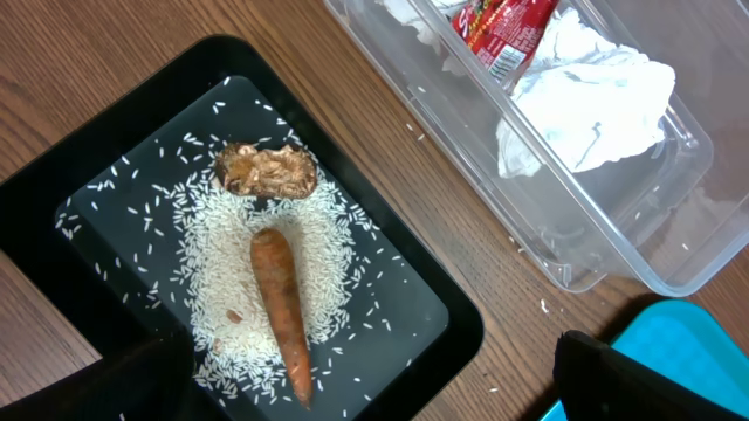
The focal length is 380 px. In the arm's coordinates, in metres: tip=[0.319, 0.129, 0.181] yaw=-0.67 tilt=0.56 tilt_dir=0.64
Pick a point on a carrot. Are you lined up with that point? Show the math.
Carrot: pixel (281, 310)
Going straight down, the gripper lands at: (332, 279)
Error right in the image ≈ -0.034 m
Error up in the image ≈ -0.018 m
Image right, in the arm's axes = (cos(yaw), sin(yaw)) = (cos(-0.67), sin(-0.67)) = (0.784, -0.621)
Image up, in the arm's axes = (-sin(yaw), cos(yaw)) = (0.621, 0.784)
Move = error right × image right + error up × image up = -0.034 × (0.784, -0.621) + (-0.018) × (0.621, 0.784) = (-0.038, 0.007) m
Target = tip + move = (0.319, 0.129) + (-0.038, 0.007) = (0.281, 0.136) m
Length of the move = √((-0.038)² + 0.007²) = 0.039 m
Lined up (within 0.02 m)? 0.039 ≥ 0.02, so no
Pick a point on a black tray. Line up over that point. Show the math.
Black tray: pixel (70, 164)
Going straight down, the gripper lands at: (332, 279)
Error right in the image ≈ -0.167 m
Error up in the image ≈ 0.073 m
Image right, in the arm's axes = (cos(yaw), sin(yaw)) = (cos(-0.67), sin(-0.67)) = (0.784, -0.621)
Image up, in the arm's axes = (-sin(yaw), cos(yaw)) = (0.621, 0.784)
Move = error right × image right + error up × image up = -0.167 × (0.784, -0.621) + 0.073 × (0.621, 0.784) = (-0.086, 0.161) m
Target = tip + move = (0.319, 0.129) + (-0.086, 0.161) = (0.233, 0.290) m
Length of the move = √((-0.086)² + 0.161²) = 0.183 m
Lined up before the move (within 0.02 m)? 0.183 ≥ 0.02, so no
